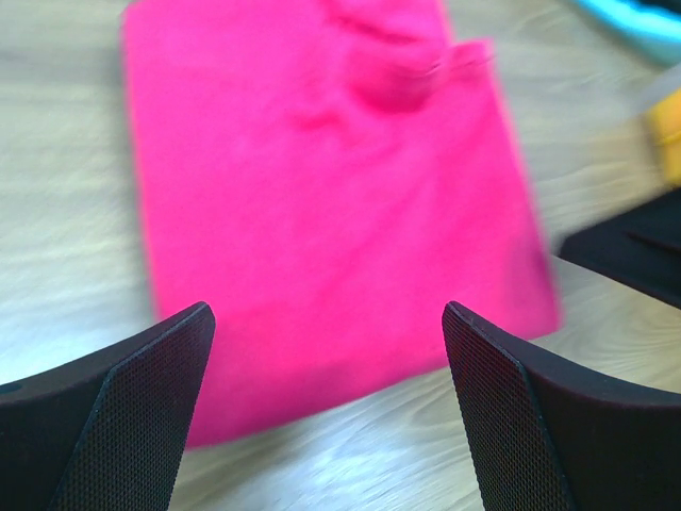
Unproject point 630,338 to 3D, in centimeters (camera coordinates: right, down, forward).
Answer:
(21.1, 5.7, 30.3)

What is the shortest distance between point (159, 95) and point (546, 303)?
0.800ft

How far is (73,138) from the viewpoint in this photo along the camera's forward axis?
0.616ft

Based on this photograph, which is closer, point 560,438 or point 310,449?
point 560,438

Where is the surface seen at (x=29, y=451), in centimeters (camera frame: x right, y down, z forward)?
(-4.9, 3.0, 6.4)

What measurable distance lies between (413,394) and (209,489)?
0.107 meters

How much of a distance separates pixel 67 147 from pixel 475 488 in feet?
0.850

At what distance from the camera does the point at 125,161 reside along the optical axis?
19.4 cm

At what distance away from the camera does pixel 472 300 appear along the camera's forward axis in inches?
9.15

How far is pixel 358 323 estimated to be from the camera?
0.206 meters

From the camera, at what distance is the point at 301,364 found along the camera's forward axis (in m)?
0.192

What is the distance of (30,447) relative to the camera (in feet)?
0.210

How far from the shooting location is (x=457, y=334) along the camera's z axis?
0.135 metres

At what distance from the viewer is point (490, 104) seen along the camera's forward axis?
283 millimetres

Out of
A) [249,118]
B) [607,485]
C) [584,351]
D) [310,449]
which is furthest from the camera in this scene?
[584,351]

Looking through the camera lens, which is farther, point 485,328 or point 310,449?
point 310,449

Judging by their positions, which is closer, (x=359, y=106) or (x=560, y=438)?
(x=560, y=438)

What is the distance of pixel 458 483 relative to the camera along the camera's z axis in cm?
21.3

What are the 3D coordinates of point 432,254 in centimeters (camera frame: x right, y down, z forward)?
(5.0, -0.3, 23.3)

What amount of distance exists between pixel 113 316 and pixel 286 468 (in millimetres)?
99

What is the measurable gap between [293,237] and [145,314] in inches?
2.97

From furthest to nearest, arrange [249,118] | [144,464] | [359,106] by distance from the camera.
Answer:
[359,106]
[249,118]
[144,464]

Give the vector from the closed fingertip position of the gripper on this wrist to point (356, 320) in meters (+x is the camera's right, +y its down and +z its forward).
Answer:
(0.013, 0.011, 0.058)

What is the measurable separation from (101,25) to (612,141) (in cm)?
40.1

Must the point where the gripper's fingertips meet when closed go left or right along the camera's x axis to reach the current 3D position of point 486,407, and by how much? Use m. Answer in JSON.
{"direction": "right", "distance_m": 0.043}

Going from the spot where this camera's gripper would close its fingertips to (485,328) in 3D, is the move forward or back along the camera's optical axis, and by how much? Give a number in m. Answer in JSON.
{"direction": "back", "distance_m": 0.034}

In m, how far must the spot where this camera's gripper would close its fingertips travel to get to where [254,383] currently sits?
0.058
